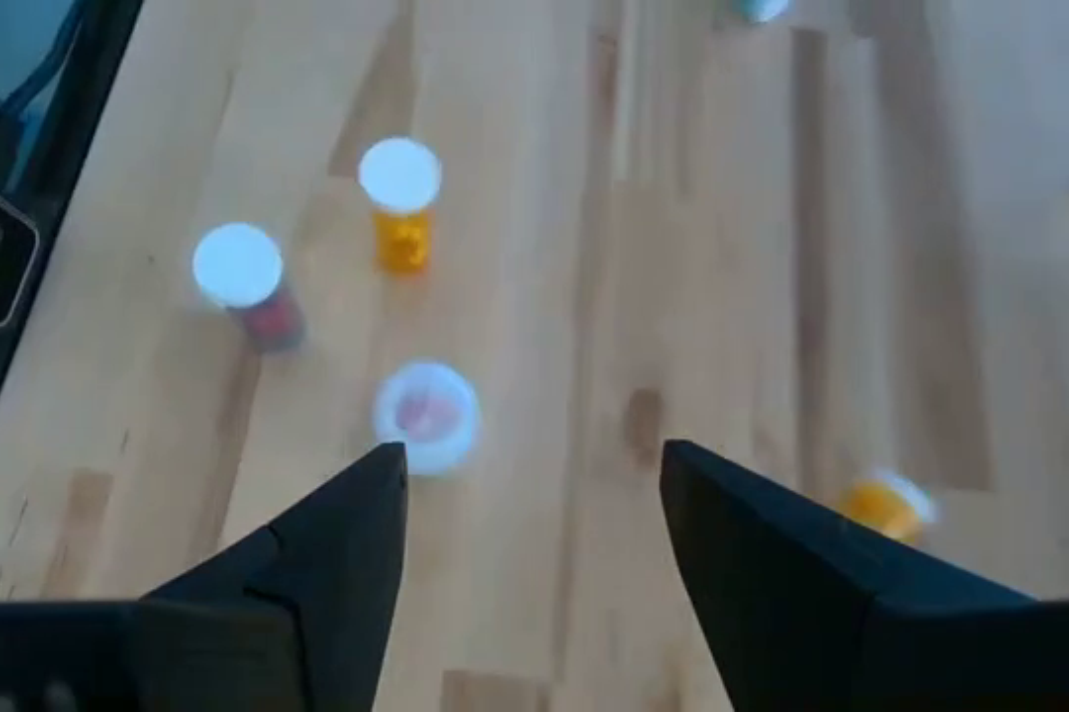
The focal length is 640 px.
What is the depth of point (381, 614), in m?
0.09
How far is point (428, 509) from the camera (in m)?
0.24
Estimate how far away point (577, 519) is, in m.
0.25
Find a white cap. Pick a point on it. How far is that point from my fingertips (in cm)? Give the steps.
Where the fingertips would meet: at (546, 467), depth ~ 10.9 cm
White cap: at (398, 171), depth ~ 21.6 cm
Forward = object depth - fingertip depth = 21.6 - 10.9 = 10.7 cm
Right of the fingertips ~ -3.9 cm
Down from the fingertips ~ -8.1 cm
Distance = sqrt(forward**2 + right**2 + down**2) = sqrt(10.7**2 + (-3.9)**2 + (-8.1)**2) = 14.0 cm
